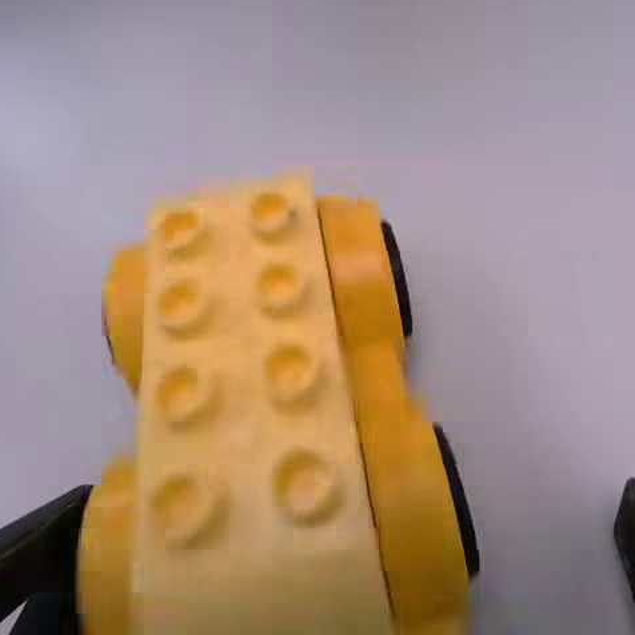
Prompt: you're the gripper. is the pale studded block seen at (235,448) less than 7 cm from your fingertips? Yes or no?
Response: yes

